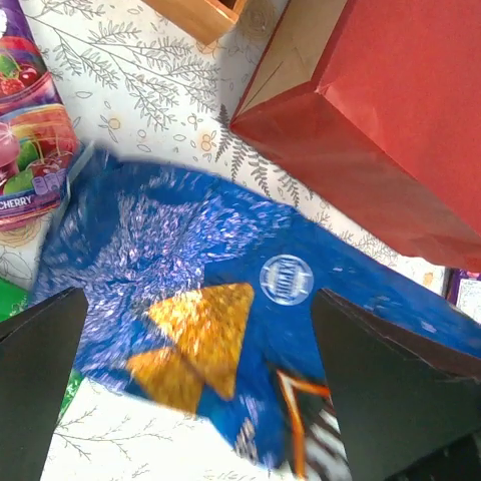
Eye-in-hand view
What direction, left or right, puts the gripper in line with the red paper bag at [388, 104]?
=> right
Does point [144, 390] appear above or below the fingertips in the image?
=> below
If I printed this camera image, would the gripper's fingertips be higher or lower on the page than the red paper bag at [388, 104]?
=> lower
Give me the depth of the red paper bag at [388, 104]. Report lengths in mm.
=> 244
